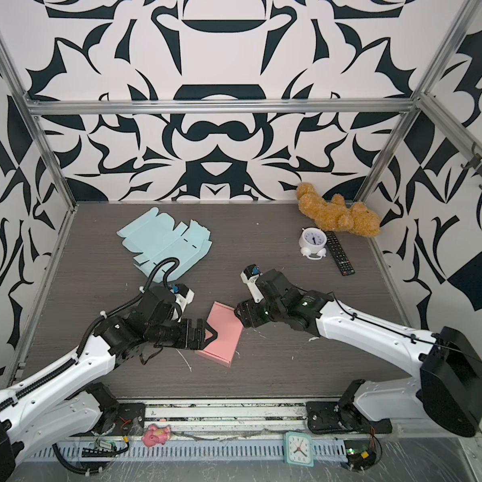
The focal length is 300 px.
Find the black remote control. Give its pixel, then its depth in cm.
(345, 267), 103.8 cm
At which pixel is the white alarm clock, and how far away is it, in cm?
(313, 240), 109.0 cm
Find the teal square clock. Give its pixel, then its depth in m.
(299, 446), 0.701 m
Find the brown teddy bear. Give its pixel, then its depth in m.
(335, 214), 1.088 m
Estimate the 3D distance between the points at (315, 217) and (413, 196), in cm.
29.8
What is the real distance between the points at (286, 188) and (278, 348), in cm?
64.5
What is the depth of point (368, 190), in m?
1.210
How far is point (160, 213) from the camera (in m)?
1.178
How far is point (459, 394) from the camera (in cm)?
42.1
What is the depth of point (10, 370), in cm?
87.1
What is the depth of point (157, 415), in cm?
76.6
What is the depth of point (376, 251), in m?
1.155
